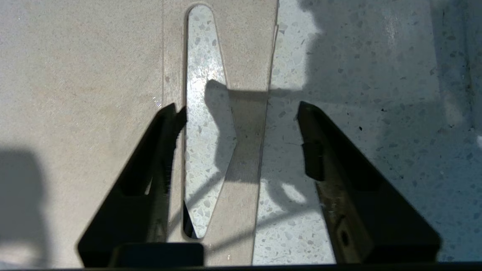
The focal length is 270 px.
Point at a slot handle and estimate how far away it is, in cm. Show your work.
Location: (203, 106)
Edge pixels: (209, 221), (212, 13)
Apparent size = sqrt((212 - 209)^2 + (221 - 13)^2) = 208 px
Physical size ≈ 13.0 cm
Distance from the camera = focal length * physical size / apparent size = 270 * 13.0 / 208 = 16.9 cm
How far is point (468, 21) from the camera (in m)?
0.130
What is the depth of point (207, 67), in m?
0.157
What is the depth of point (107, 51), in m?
0.164
